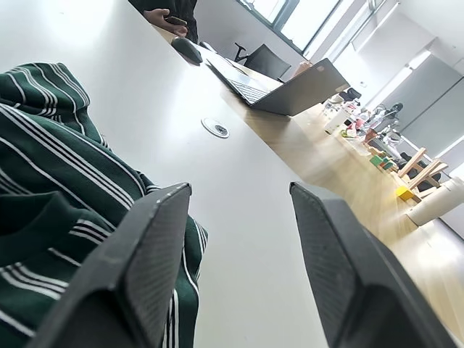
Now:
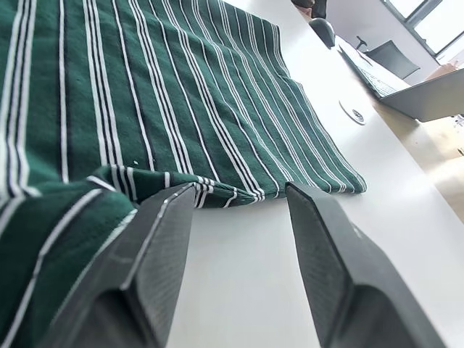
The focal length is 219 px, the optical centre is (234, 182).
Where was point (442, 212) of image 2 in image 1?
hidden
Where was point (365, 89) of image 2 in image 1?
[237, 99]
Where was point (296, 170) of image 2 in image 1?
hidden
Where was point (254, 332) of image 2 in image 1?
out of view
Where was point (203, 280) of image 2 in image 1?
out of view
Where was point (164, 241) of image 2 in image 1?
on the gripper
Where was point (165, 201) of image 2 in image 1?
on the gripper
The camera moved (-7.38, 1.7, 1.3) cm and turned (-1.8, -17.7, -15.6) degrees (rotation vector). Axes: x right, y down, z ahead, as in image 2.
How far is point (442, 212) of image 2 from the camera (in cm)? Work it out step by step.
In image 1: hidden, so can't triangulate
Depth ≈ 34.8 cm
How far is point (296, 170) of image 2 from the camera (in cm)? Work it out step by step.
In image 1: hidden, so can't triangulate
Depth ≈ 21.3 cm
